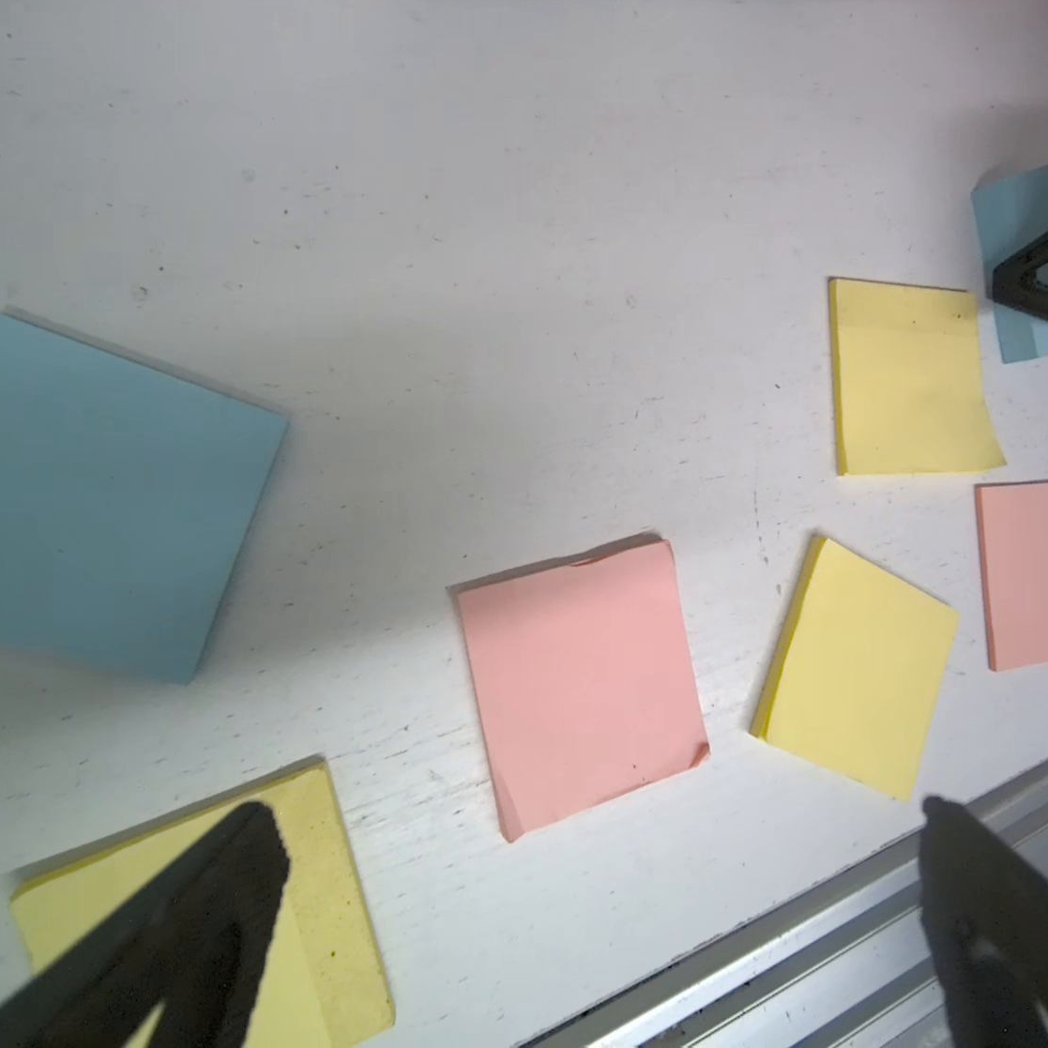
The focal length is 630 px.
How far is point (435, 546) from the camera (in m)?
0.207
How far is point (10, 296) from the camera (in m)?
0.174
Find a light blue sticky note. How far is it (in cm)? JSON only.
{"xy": [64, 541], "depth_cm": 17.5}
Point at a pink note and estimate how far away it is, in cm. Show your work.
Pixel: (577, 635)
Edges: (478, 711), (693, 670)
Size in pixels = √((693 − 478)² + (711 − 670)²) = 219 px
True size ≈ 7.6 cm
Distance = focal length × true size / size in pixels = 630 × 7.6 / 219 = 21.9 cm
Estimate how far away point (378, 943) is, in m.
0.195
